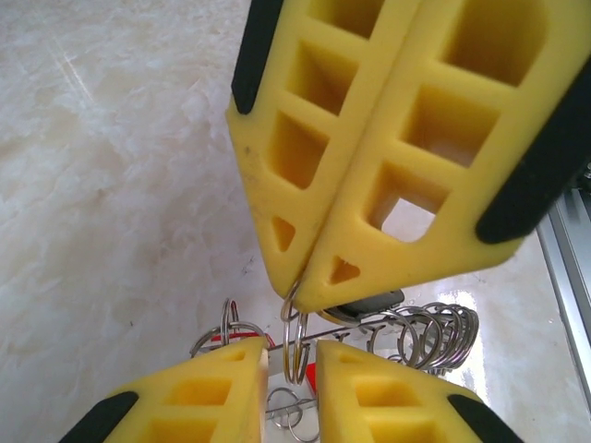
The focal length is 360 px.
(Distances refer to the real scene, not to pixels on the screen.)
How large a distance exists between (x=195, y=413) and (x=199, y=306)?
20.3cm

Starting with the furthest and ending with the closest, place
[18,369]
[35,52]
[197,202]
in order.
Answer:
1. [35,52]
2. [197,202]
3. [18,369]

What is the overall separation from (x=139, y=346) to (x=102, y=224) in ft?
0.37

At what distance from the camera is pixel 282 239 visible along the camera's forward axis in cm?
6.9

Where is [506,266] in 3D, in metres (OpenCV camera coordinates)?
(0.157, 0.030, 0.261)

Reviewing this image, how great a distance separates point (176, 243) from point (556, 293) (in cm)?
27.7

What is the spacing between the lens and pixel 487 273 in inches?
10.15

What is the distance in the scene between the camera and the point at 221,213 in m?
0.30

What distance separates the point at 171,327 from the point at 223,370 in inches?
7.53

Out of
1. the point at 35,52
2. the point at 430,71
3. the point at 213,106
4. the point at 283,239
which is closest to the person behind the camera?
the point at 430,71

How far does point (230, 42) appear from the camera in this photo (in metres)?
0.44

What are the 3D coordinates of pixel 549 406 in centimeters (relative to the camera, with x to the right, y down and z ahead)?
(15.2, 10.6, 21.0)

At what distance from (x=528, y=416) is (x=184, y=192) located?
0.944 ft

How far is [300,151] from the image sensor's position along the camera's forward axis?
0.07 meters

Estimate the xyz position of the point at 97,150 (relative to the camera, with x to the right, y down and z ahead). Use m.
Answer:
(-0.185, -0.071, 0.347)

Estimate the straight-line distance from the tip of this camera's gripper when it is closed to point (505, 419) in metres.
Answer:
0.18

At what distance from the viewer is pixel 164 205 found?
12.06 inches

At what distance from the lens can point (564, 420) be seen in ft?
0.68

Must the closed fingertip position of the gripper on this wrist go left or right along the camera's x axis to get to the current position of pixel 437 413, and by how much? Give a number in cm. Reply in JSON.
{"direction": "right", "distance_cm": 2.3}

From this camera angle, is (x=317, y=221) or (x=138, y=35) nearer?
(x=317, y=221)

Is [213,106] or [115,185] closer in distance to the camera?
[115,185]

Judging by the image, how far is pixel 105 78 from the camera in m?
0.41

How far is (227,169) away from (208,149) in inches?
1.34

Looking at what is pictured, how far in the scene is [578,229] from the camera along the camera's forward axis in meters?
0.28

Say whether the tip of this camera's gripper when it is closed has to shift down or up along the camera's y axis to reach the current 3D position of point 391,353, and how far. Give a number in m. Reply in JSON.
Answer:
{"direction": "down", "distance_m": 0.050}

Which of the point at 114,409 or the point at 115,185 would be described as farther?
the point at 115,185

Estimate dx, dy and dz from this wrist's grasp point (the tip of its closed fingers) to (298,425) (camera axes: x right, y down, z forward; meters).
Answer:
(0.005, 0.083, 0.117)
